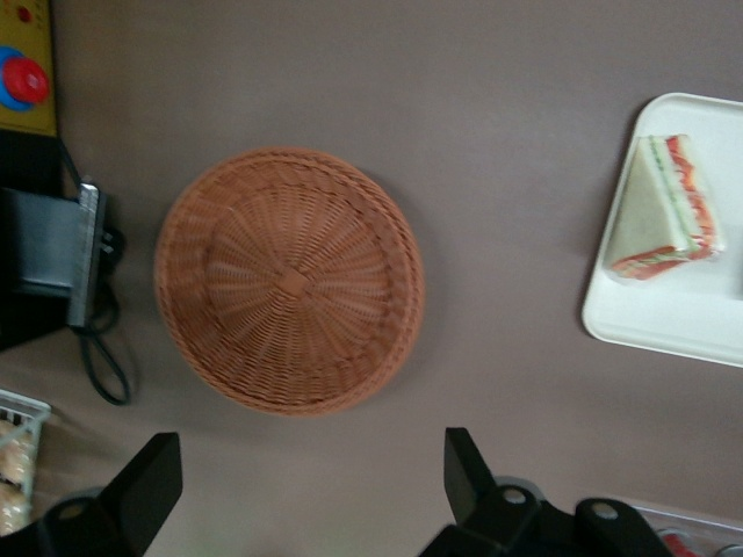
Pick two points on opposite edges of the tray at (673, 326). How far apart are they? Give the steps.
Actual size: about 26.9 cm
Opposite edges: (660, 350), (702, 96)
Size in pixels = sqrt((702 - 660)^2 + (350 - 96)^2) = 257 px
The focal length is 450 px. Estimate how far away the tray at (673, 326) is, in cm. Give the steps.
Distance from the camera = focal length * actual size / size in pixels = 450 * 26.9 / 257 = 47.1 cm
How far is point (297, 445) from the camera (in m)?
0.582
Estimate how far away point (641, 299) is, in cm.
49.7
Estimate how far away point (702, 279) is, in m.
0.485
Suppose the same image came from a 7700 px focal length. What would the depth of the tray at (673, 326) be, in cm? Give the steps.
Distance from the camera = focal length * actual size / size in pixels = 7700 * 26.9 / 257 = 806.0 cm
